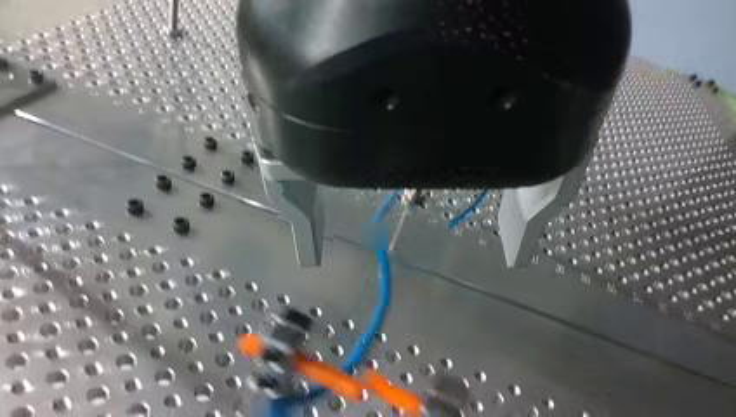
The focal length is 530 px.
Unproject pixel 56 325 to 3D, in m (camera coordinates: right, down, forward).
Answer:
(-0.154, 0.049, 0.256)

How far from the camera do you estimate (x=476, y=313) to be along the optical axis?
13.28 inches

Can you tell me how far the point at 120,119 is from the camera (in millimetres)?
397

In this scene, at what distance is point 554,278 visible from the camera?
38.3 centimetres

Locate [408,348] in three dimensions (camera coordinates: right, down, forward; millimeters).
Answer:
(20, 71, 305)

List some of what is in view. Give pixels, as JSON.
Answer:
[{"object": "blue cable", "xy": [382, 287]}]

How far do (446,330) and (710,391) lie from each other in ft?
0.576

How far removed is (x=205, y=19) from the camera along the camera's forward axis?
0.571m

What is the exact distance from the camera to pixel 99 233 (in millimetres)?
306

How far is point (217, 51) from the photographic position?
521 mm

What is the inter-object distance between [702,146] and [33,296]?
2.319ft

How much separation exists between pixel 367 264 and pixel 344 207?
0.190 ft

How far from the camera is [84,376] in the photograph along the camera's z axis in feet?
0.784

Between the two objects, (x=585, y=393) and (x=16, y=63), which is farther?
(x=16, y=63)

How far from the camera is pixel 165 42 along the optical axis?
50.8cm

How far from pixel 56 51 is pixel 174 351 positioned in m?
0.326

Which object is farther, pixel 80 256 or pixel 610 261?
pixel 610 261

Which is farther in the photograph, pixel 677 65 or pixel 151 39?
pixel 677 65
